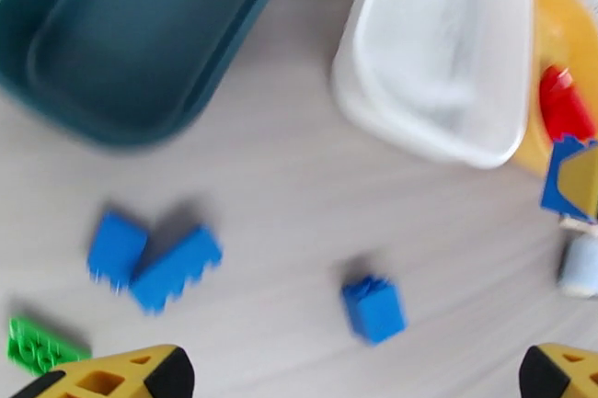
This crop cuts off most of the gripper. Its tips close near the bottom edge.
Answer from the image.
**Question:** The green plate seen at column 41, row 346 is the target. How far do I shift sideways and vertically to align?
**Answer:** left 0.196 m; down 0.081 m

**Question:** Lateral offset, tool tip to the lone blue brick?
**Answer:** right 0.020 m

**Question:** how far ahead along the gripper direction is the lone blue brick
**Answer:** about 0.141 m

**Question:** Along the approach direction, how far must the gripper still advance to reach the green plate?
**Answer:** about 0.049 m

